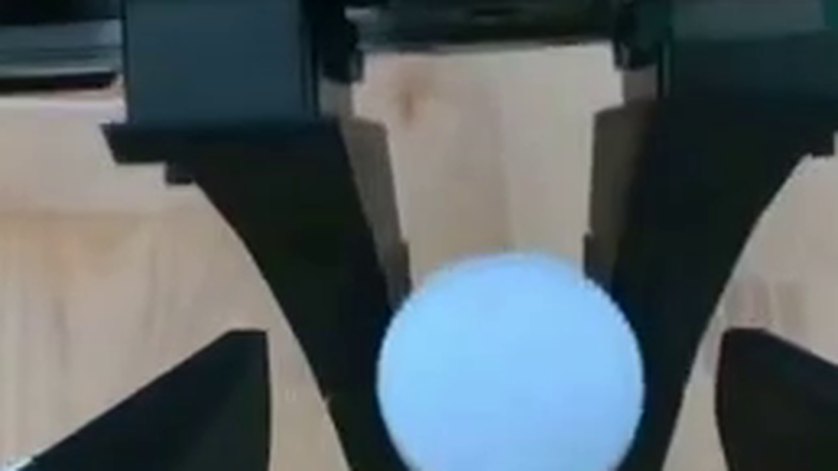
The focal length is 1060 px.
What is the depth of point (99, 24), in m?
0.123
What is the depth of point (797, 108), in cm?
11.1
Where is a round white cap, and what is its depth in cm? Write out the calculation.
Pixel: (508, 381)
Edges: (378, 383), (641, 383)
Apparent span = 641 - 378 = 263 px
True span ≈ 2.3 cm
Depth = focal length · true span / apparent span = 1060 · 2.3 / 263 = 9.3 cm
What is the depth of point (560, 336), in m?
0.094
